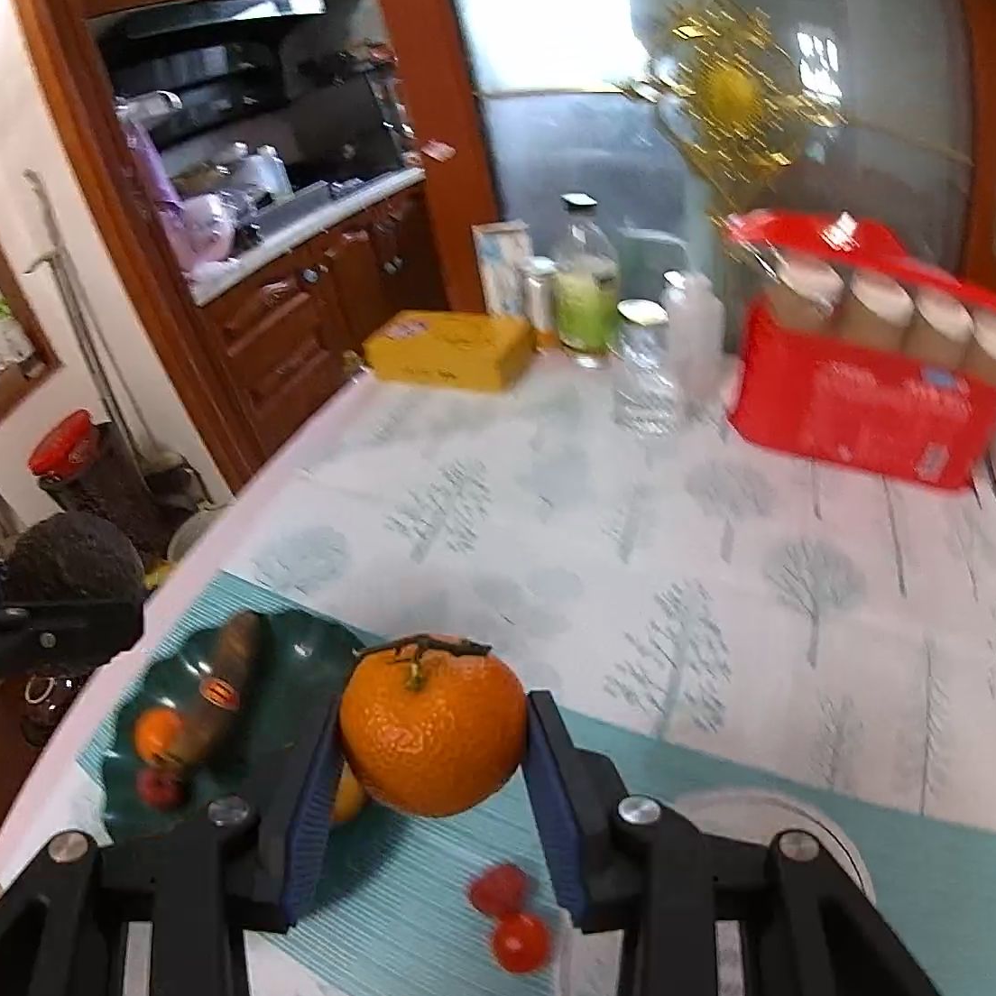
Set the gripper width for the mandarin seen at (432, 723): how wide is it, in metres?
0.038 m
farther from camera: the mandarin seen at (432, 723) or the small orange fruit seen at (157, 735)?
the small orange fruit
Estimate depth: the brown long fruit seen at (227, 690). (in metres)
0.367 m
